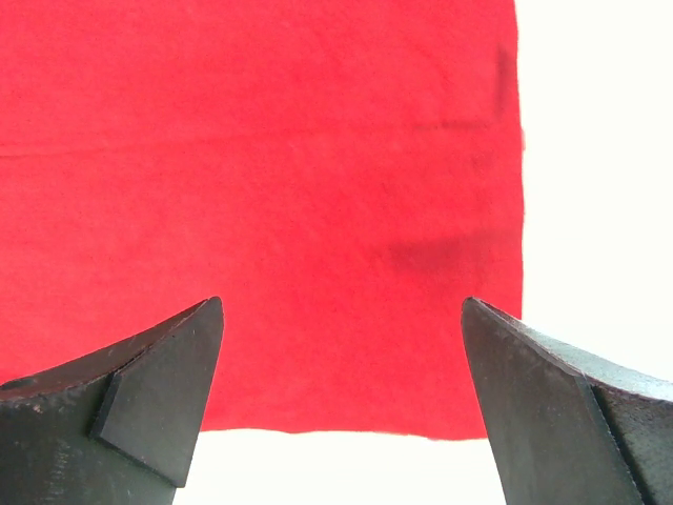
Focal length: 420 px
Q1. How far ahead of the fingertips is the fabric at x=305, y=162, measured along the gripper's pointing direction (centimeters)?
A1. 10.9 centimeters

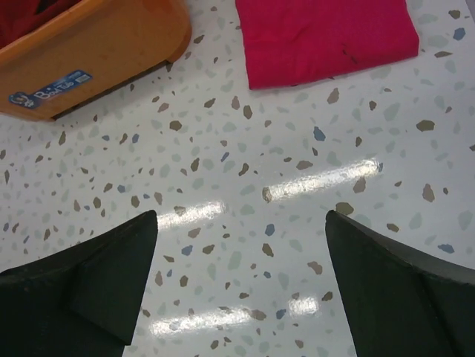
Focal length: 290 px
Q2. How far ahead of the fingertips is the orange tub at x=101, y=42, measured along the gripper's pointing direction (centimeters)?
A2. 27.6 centimeters

